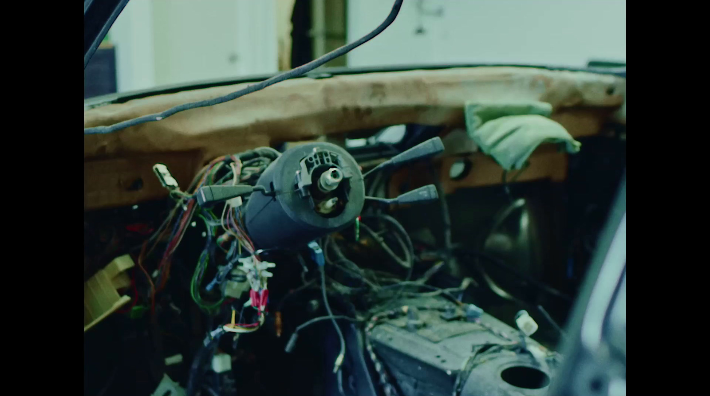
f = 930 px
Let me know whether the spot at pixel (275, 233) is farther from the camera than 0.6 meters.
Yes.

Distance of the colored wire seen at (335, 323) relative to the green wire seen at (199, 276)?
0.24 meters.

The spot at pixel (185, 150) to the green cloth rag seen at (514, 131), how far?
0.62 meters.

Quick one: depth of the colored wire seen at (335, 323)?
1.54 meters.

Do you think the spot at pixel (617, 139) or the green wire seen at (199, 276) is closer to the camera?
The green wire seen at (199, 276).

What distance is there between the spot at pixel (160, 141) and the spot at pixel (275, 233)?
0.29 meters.

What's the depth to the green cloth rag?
1.75 meters.

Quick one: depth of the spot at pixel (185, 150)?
1.56 meters.

